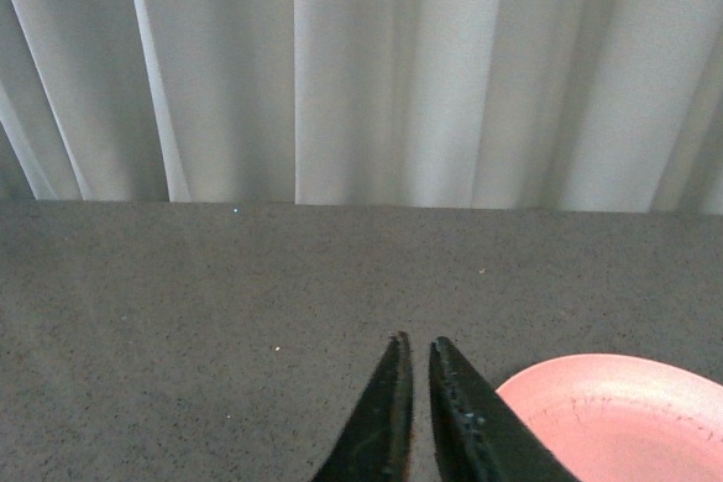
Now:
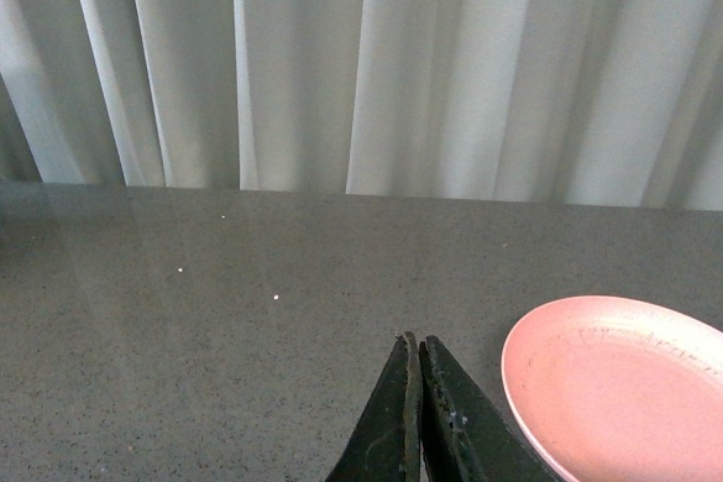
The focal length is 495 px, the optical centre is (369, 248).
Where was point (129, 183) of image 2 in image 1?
[38, 196]
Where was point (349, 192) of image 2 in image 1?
[298, 202]
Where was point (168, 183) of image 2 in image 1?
[84, 195]
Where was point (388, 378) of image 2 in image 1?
on the gripper
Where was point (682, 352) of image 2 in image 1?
[711, 434]
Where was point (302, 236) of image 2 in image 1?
[233, 264]
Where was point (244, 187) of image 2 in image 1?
[173, 198]
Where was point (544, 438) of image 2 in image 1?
out of view
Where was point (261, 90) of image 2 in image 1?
[178, 84]
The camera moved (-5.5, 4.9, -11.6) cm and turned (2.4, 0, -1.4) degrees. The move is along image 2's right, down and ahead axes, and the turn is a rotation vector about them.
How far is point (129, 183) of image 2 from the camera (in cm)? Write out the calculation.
Match in image 1: (38, 196)
Lens distortion: small
Without the rotation = (38, 196) rotated by (-2.4, 0, 1.4) degrees = (40, 209)
Disparity in x = 40 - 129 = -89 px
Pixels from centre = 40 - 369 = -329 px
Depth = (focal length × move right - pixels from centre × move ahead) / disparity = (495 × (-5.5) - (-329) × (-11.6)) / (-89) = (-2722.5 - 3816.4) / (-89) = -6538.9 / (-89) = 73.5 cm
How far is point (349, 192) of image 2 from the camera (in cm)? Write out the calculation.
Match in image 1: (298, 202)
Lens distortion: small
Without the rotation = (298, 202) rotated by (-2.4, 0, 1.4) degrees = (299, 221)
Disparity in x = 299 - 349 = -50 px
Pixels from centre = 299 - 369 = -70 px
Depth = (focal length × move right - pixels from centre × move ahead) / disparity = (495 × (-5.5) - (-70) × (-11.6)) / (-50) = (-2722.5 - 812) / (-50) = -3534.5 / (-50) = 70.7 cm
